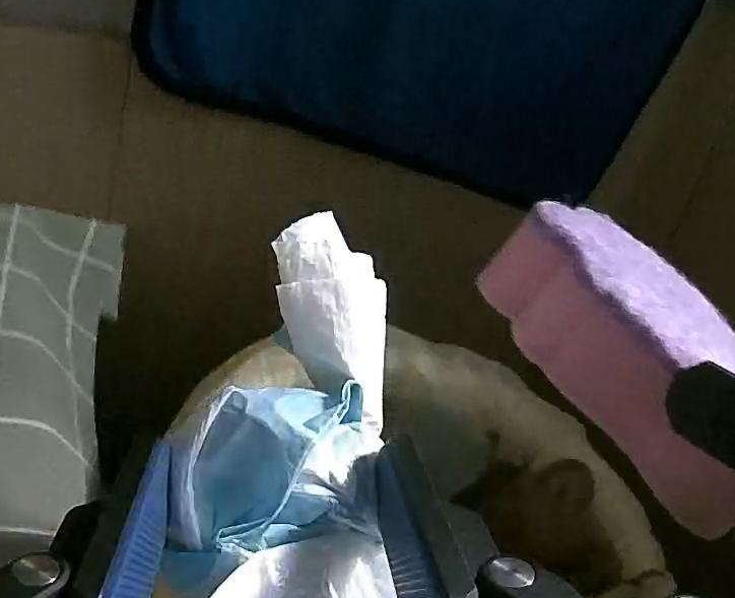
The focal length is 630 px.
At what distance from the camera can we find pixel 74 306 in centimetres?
30.2

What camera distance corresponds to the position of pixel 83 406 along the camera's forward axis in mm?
260

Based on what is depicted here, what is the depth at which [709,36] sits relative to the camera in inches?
16.15

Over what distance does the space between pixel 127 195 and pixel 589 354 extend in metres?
0.290

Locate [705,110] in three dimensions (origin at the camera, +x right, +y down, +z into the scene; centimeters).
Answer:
(27.3, -14.4, 42.8)

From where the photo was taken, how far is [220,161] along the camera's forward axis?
1.170ft

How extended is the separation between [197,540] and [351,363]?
48 millimetres

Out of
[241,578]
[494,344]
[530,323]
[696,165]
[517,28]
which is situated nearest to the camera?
[241,578]

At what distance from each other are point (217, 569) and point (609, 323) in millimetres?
102

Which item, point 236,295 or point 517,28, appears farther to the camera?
point 236,295

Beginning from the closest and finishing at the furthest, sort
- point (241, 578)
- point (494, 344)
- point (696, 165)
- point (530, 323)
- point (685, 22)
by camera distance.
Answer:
point (241, 578) → point (530, 323) → point (685, 22) → point (696, 165) → point (494, 344)

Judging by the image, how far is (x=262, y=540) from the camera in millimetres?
114

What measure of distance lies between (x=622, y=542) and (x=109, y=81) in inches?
13.81

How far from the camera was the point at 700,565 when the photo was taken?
0.361 m

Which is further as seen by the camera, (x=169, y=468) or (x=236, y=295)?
(x=236, y=295)

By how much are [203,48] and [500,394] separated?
23.5cm

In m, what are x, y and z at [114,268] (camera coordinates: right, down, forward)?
(-0.149, -0.018, 0.346)

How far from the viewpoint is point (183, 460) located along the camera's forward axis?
11.5 centimetres

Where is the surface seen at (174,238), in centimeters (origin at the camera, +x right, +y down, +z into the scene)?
(-12.0, -3.8, 37.6)

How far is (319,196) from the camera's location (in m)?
0.397

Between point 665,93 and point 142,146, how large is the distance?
389mm

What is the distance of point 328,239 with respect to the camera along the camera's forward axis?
0.136 metres

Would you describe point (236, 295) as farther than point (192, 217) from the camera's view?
Yes
